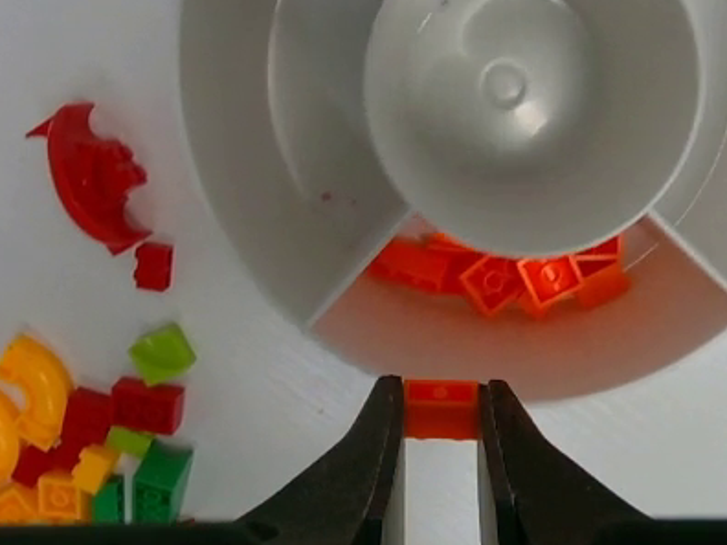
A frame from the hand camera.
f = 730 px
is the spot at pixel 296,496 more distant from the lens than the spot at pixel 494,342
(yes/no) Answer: no
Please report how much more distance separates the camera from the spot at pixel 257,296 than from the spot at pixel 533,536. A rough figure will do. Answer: 8 in
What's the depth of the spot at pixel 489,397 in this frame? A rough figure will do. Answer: 5 in
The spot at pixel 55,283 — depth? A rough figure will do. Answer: 11 in
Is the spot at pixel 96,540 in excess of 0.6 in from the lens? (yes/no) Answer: yes
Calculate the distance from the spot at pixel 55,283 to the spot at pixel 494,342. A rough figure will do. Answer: 7 in
